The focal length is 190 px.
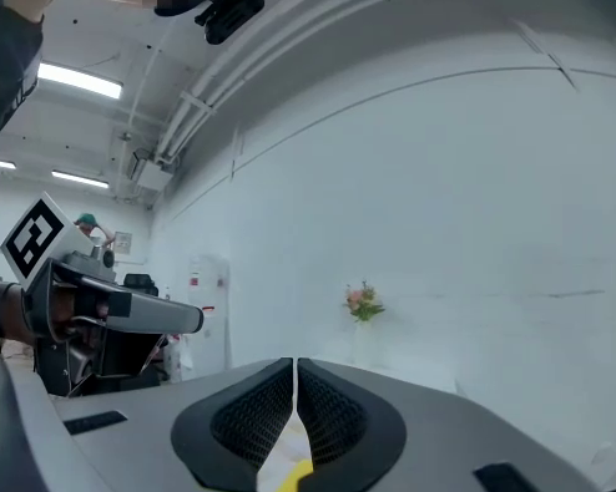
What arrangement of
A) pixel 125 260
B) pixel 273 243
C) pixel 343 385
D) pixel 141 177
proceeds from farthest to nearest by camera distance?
pixel 125 260 → pixel 141 177 → pixel 273 243 → pixel 343 385

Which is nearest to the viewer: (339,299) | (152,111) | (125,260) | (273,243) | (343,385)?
(343,385)

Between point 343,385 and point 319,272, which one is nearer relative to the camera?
point 343,385

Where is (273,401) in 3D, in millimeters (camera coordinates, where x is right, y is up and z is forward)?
(-17, -80, 77)

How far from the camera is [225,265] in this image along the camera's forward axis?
1361 millimetres

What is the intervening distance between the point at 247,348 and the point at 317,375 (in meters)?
1.285

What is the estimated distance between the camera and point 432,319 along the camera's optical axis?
24.18 inches

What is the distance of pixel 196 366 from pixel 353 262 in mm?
1312

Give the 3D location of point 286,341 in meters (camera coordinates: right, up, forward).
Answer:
(-0.119, -0.533, 0.963)

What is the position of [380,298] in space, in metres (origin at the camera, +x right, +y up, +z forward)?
(0.305, -0.214, 0.739)

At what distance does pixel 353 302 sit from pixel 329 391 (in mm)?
753

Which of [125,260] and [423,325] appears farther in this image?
[125,260]

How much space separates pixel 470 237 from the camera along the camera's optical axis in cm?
59.1

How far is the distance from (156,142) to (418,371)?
144.74 inches

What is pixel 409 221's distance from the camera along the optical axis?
28.67 inches

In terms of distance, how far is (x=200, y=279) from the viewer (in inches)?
48.51

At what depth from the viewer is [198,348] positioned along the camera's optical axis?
1117 millimetres

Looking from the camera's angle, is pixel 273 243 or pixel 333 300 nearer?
pixel 333 300

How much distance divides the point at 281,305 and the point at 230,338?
1.943 feet

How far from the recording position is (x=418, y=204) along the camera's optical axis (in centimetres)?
71.6

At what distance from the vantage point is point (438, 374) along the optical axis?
544 mm

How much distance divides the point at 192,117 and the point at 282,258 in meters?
1.906

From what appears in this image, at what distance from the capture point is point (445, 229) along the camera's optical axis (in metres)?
0.646
